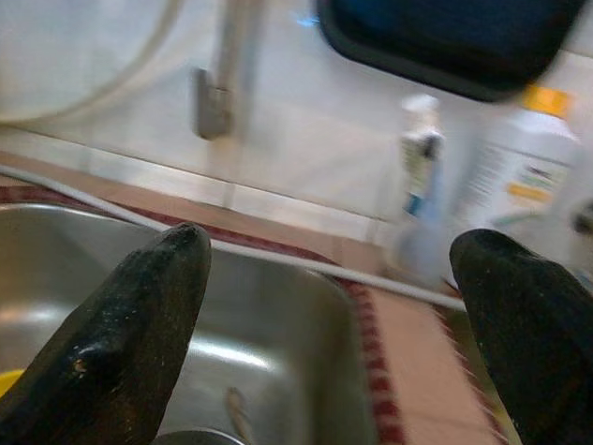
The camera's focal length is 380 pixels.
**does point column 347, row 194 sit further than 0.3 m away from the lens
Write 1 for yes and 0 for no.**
1

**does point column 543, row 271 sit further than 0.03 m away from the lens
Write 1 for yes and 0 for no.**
1

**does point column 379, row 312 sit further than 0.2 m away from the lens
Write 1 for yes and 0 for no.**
1

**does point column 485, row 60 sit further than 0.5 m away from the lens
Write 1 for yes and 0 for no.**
0

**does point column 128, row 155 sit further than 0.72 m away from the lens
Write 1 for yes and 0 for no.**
0

